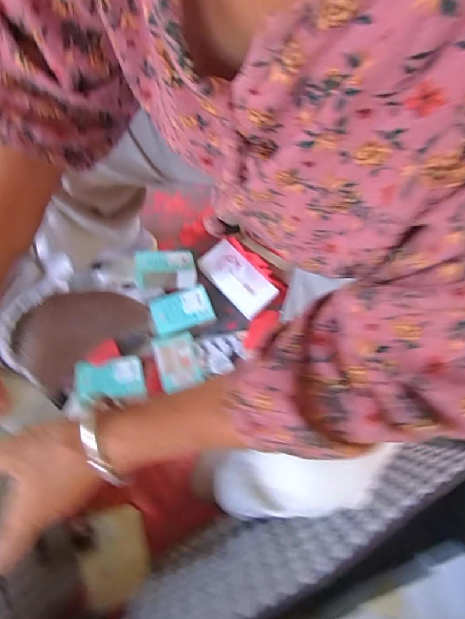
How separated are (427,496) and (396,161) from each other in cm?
34.4

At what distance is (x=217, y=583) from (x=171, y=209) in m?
0.669

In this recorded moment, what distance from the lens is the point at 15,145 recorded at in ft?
0.991

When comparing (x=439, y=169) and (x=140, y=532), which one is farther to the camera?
(x=140, y=532)

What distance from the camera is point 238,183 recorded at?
26.8cm

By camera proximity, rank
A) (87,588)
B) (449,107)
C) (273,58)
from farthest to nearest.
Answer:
(87,588), (273,58), (449,107)

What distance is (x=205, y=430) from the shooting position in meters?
0.250

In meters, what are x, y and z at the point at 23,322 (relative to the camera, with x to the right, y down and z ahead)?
(-0.152, 0.009, 0.290)

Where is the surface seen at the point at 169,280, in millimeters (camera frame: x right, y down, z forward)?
(-123, -57, 768)

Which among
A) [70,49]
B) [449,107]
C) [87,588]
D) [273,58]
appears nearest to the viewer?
[449,107]

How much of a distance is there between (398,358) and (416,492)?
0.817 ft

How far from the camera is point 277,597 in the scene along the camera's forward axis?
1.167ft

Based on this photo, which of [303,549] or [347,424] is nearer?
[347,424]

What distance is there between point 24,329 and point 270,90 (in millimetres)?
233

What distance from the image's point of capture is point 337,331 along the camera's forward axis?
252 mm

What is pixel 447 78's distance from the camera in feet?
0.427

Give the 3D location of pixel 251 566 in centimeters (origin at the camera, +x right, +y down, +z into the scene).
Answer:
(1.9, 26.2, 40.4)

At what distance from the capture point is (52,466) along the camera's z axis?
0.242 meters

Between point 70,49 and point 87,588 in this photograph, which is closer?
point 70,49

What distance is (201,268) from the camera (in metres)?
0.769

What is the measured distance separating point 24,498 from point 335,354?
0.223 m

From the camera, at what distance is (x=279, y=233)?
0.261 meters

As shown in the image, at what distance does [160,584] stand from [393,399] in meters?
0.391
